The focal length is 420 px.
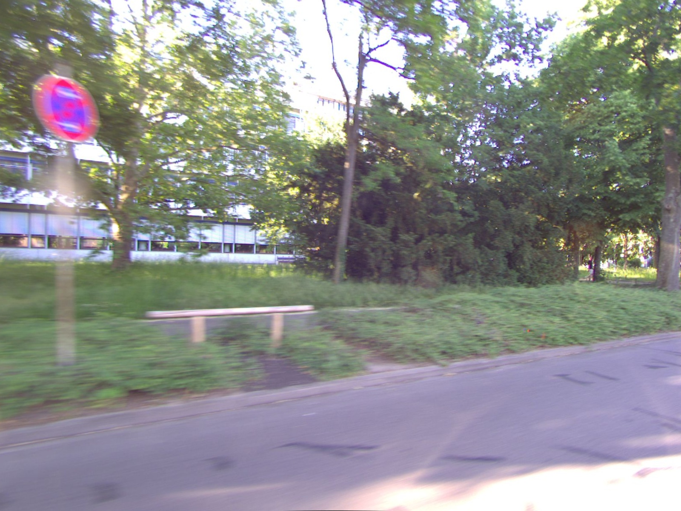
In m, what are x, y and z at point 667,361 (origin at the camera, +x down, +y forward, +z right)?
(1.57, 6.48, 5.04)

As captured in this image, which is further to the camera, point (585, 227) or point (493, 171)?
point (585, 227)

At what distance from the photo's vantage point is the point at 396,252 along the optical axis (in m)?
15.0

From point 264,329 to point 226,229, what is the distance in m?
40.1

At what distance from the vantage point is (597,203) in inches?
696

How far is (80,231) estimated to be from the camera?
3824cm

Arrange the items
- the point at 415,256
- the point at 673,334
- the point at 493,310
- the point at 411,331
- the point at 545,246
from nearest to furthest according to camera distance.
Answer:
1. the point at 411,331
2. the point at 493,310
3. the point at 673,334
4. the point at 415,256
5. the point at 545,246

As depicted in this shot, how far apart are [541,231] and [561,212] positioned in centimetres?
179

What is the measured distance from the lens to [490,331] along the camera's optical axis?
279 inches

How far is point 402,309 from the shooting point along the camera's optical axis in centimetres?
845

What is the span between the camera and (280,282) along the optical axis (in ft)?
39.0

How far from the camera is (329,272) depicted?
50.8 feet

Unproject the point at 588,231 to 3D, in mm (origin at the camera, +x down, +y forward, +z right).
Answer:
(-980, 18208, 10751)

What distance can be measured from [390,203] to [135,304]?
8.69 meters

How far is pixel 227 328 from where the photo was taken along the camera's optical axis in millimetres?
6742

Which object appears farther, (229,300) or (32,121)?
(229,300)

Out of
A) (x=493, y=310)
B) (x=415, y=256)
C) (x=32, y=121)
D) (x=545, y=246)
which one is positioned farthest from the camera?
(x=545, y=246)

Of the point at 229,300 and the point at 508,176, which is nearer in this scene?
the point at 229,300

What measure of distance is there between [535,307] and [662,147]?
318 inches

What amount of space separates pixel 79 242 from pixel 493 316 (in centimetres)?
4078

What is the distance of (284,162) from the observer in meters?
14.9

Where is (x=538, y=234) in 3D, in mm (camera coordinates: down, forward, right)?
(-851, 17678, 8341)

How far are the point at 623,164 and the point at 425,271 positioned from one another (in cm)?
1080
